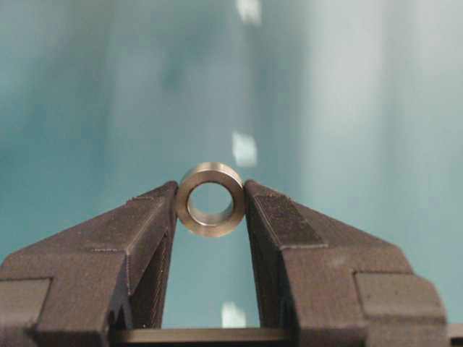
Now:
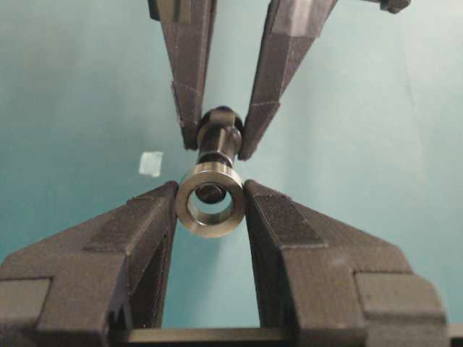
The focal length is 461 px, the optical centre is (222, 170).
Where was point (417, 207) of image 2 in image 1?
out of view
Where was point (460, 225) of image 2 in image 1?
out of view
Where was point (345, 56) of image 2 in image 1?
out of view
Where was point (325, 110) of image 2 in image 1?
out of view
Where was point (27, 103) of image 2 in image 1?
out of view
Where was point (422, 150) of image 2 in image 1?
out of view
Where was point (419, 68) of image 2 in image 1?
out of view
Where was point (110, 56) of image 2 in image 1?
out of view
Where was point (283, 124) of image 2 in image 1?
out of view
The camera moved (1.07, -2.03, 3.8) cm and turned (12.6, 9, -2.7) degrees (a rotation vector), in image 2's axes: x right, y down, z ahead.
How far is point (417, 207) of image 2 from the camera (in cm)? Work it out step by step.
In image 1: out of view, so can't triangulate
Estimated depth ≈ 21.3 cm
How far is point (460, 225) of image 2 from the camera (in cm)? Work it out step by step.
In image 1: out of view, so can't triangulate
Estimated depth ≈ 21.4 cm
